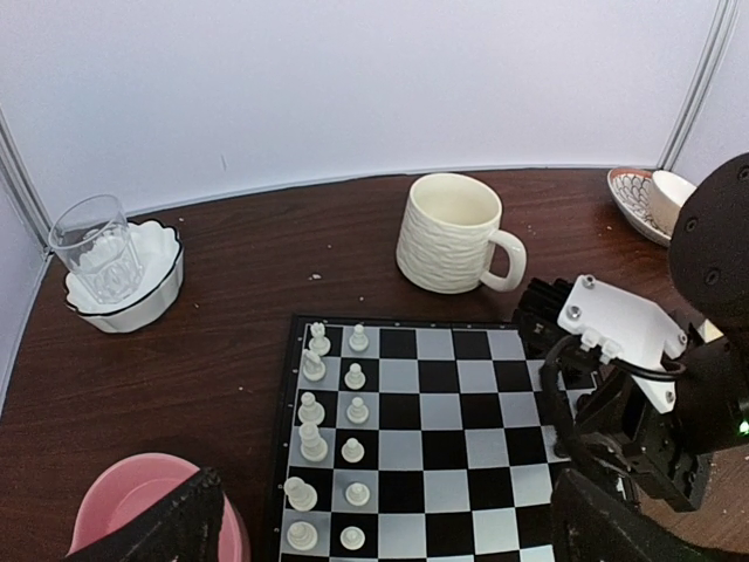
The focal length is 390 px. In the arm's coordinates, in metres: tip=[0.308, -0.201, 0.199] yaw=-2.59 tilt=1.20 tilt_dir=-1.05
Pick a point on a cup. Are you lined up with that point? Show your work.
Cup: pixel (451, 233)
Where the gripper would land if it went straight down: (368, 559)
Offset right in the picture ≈ 0.062 m
Offset up in the picture ≈ 0.247 m
Picture right, in the arm's axes = (cos(yaw), sin(yaw)) = (cos(-2.59), sin(-2.59)) = (-0.852, -0.524)
Picture up, in the arm's axes = (-sin(yaw), cos(yaw)) = (0.524, -0.852)
Move = offset right · picture right + offset up · picture up = 0.062 · (-0.852, -0.524) + 0.247 · (0.524, -0.852) = (0.077, -0.243) m
New position = tip + move = (0.308, -0.201) + (0.077, -0.243) = (0.385, -0.444) m
Distance to move = √(0.077² + (-0.243)²) = 0.255 m
Lined up (within 0.02 m)? 0.255 ≥ 0.02, so no
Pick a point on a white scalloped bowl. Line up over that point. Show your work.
White scalloped bowl: pixel (157, 242)
Where the gripper would land if it went straight down: (368, 559)
Offset right in the picture ≈ -0.245 m
Offset up in the picture ≈ 0.277 m
Picture right, in the arm's axes = (cos(yaw), sin(yaw)) = (cos(-2.59), sin(-2.59)) = (-0.852, -0.524)
Picture up, in the arm's axes = (-sin(yaw), cos(yaw)) = (0.524, -0.852)
Move = offset right · picture right + offset up · picture up = -0.245 · (-0.852, -0.524) + 0.277 · (0.524, -0.852) = (0.354, -0.108) m
New position = tip + move = (0.308, -0.201) + (0.354, -0.108) = (0.662, -0.309) m
Distance to move = √(0.354² + (-0.108)²) = 0.370 m
Already lined up (within 0.02 m)? 0.370 ≥ 0.02, so no
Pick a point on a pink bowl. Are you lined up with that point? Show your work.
Pink bowl: pixel (142, 479)
Where the gripper would land if it went straight down: (368, 559)
Offset right in the picture ≈ -0.170 m
Offset up in the picture ≈ 0.034 m
Picture right, in the arm's axes = (cos(yaw), sin(yaw)) = (cos(-2.59), sin(-2.59)) = (-0.852, -0.524)
Picture up, in the arm's axes = (-sin(yaw), cos(yaw)) = (0.524, -0.852)
Move = offset right · picture right + offset up · picture up = -0.170 · (-0.852, -0.524) + 0.034 · (0.524, -0.852) = (0.163, 0.060) m
New position = tip + move = (0.308, -0.201) + (0.163, 0.060) = (0.471, -0.141) m
Distance to move = √(0.163² + 0.060²) = 0.174 m
Lined up (within 0.02 m)? 0.174 ≥ 0.02, so no
